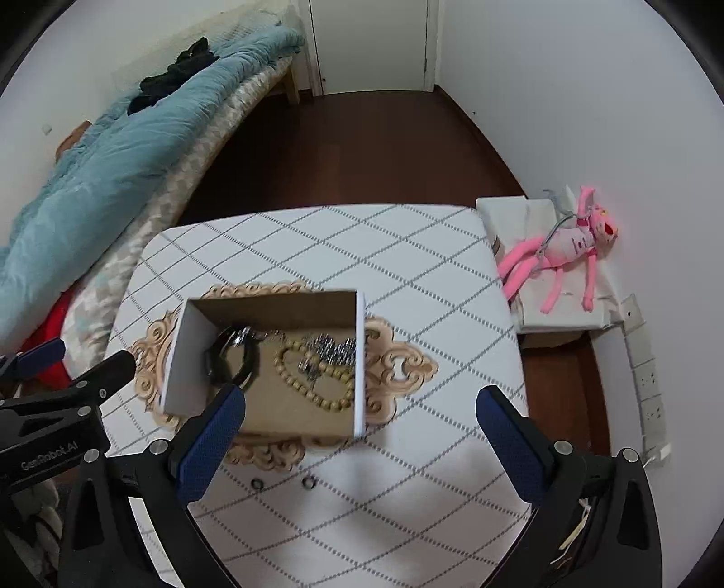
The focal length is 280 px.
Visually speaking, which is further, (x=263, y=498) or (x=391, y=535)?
(x=263, y=498)

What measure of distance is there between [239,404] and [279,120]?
1.948 m

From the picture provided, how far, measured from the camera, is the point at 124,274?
0.379 metres

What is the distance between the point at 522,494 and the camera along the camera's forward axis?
60 mm

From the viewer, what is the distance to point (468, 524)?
0.629 ft

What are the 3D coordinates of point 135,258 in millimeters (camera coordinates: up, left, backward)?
(93, 430, -401)

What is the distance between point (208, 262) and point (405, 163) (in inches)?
43.28

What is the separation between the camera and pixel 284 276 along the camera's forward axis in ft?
1.097

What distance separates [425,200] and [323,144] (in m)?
0.670

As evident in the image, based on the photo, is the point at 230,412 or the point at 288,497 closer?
the point at 230,412

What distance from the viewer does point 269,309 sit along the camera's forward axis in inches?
10.33

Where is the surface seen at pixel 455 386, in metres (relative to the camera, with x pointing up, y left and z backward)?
(-0.079, -0.096, -0.260)

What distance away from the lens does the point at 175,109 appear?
459 mm

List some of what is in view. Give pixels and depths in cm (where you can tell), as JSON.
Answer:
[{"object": "silver chain", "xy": [331, 348]}, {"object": "beige bead bracelet", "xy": [312, 376]}, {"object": "ornate tray", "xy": [398, 367], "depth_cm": 27.4}, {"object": "open cardboard box", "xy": [190, 362], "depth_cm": 24.1}, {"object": "black wristband", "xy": [229, 358], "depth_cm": 28.5}, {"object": "teal quilt", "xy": [113, 158]}]

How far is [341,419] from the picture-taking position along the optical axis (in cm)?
25.1

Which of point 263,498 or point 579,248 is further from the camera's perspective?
point 579,248

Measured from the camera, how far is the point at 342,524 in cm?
20.2

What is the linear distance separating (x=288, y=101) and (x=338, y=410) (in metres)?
2.212
